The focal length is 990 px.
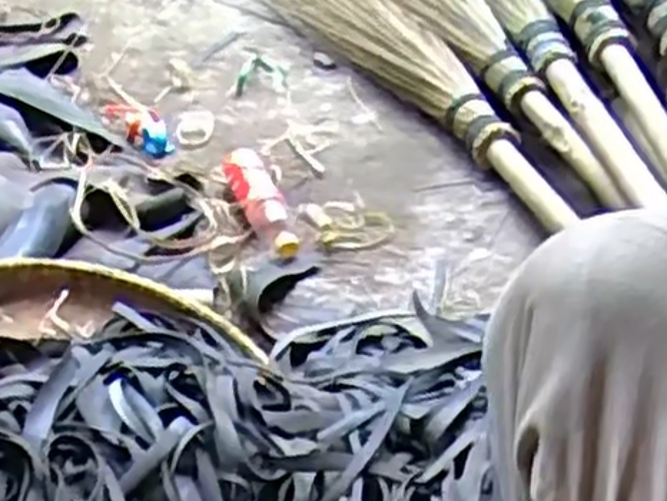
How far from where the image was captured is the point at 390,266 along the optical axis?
1.22 m

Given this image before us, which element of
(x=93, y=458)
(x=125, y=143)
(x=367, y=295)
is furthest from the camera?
(x=125, y=143)

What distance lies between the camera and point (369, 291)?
3.889ft

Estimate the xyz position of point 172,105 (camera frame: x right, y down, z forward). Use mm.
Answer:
(-235, -212, 1431)

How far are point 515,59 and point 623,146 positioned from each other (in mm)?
220

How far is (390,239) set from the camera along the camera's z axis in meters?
1.26

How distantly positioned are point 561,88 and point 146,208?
0.57 meters

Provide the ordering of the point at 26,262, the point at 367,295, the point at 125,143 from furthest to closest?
the point at 125,143, the point at 367,295, the point at 26,262

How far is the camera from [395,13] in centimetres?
144.9

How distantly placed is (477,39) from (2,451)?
2.915ft

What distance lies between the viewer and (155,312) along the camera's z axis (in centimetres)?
100.2

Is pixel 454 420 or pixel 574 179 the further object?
pixel 574 179

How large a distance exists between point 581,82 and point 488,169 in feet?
0.57

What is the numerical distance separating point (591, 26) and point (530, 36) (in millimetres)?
89

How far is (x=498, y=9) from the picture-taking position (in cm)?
143.0

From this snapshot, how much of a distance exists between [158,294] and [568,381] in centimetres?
66.7

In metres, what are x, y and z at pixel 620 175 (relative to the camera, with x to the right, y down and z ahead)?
(0.355, -0.094, 1.263)

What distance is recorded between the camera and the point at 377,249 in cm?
124.6

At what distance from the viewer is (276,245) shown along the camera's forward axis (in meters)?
1.22

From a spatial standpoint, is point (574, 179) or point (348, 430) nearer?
point (348, 430)

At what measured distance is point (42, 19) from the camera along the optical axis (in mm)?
1449

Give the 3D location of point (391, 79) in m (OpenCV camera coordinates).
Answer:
(0.083, -0.246, 1.425)

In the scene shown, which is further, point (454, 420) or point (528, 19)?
point (528, 19)
